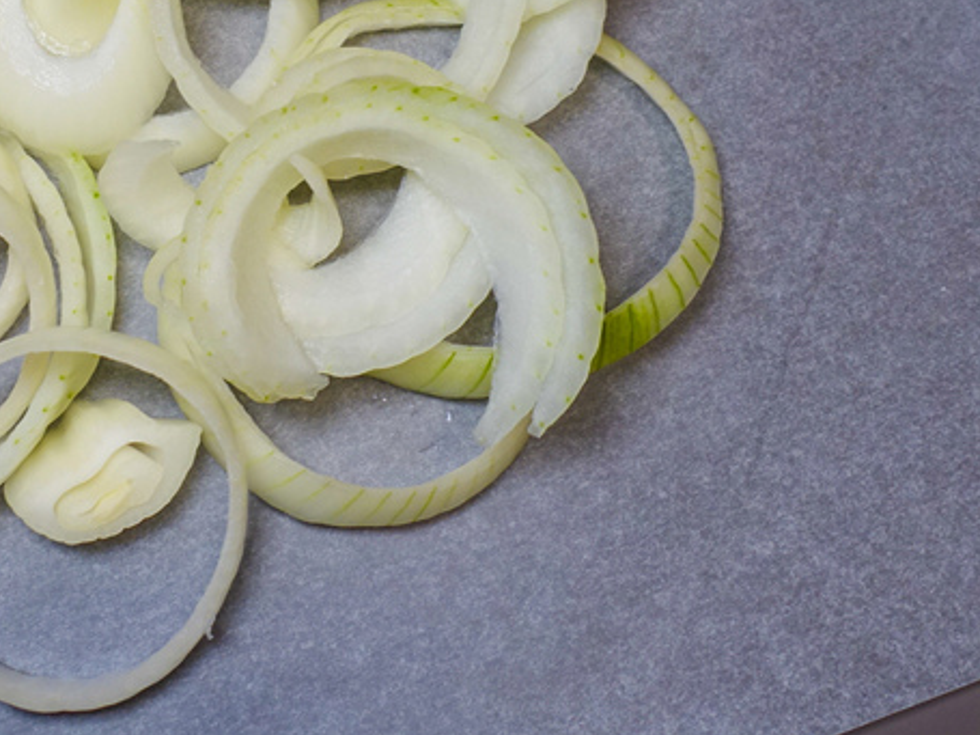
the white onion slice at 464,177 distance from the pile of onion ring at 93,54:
3.2 inches
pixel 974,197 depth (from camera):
17.5 inches
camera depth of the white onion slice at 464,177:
15.6 inches
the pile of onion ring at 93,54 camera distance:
16.3 inches
